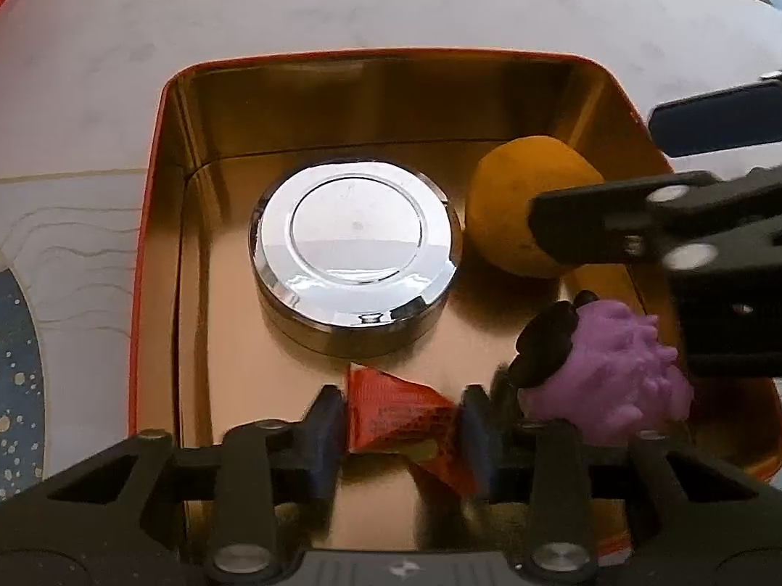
Q1. If this photo were printed across a two-page spread, which page would the purple knobbly toy be on, right or left?
A1. right

Q2. Would it be false to say the purple knobbly toy is to the left of the round chrome lid from the camera's view?
A2. yes

Q3. With a gradient filter shading the upper part of the frame, which of the round chrome lid or the purple knobbly toy receives heavier shading?
A3. the round chrome lid

